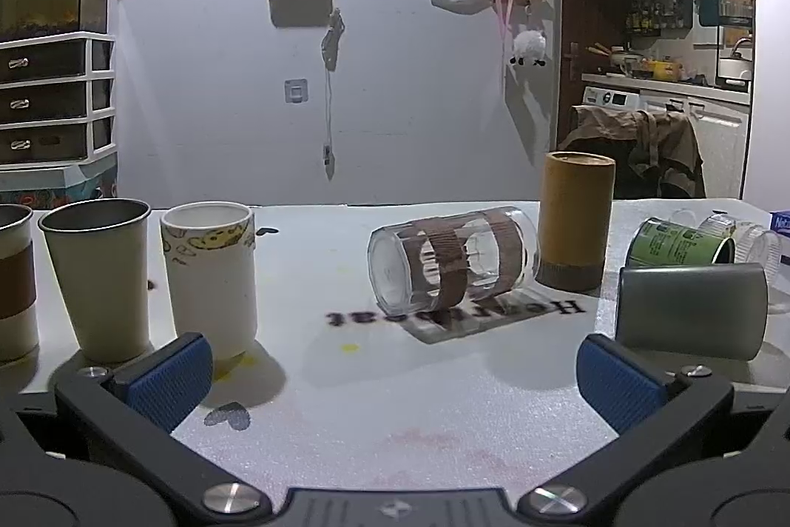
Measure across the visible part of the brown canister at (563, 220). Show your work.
Real size ≈ 6.6 cm
Edges: (538, 218), (609, 226)
Size in pixels = √((609 − 538)² + (226 − 218)²) = 71 px
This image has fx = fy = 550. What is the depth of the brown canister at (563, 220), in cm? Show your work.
Distance from the camera = focal length × real size ÷ size in pixels = 550 × 6.6 ÷ 71 = 51.1 cm
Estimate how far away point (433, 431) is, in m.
0.292
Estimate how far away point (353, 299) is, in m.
0.462
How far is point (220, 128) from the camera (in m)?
1.269
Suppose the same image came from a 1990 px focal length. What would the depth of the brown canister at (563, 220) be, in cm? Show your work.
Distance from the camera = focal length × real size ÷ size in pixels = 1990 × 6.6 ÷ 71 = 185.0 cm
